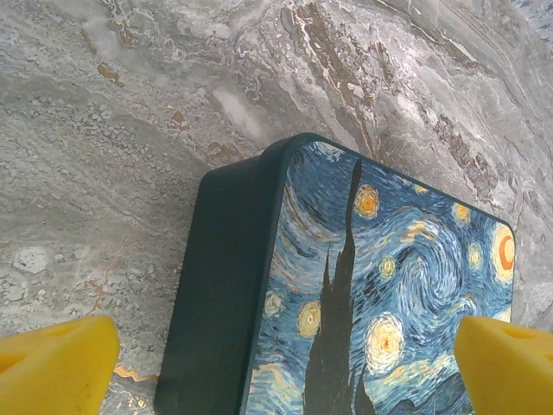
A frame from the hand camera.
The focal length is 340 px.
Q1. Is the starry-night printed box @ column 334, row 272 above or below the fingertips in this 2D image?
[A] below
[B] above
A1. B

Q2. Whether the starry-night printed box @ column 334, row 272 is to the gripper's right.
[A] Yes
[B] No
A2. A

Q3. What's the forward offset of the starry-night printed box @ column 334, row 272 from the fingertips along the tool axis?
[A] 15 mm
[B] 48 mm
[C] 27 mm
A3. C

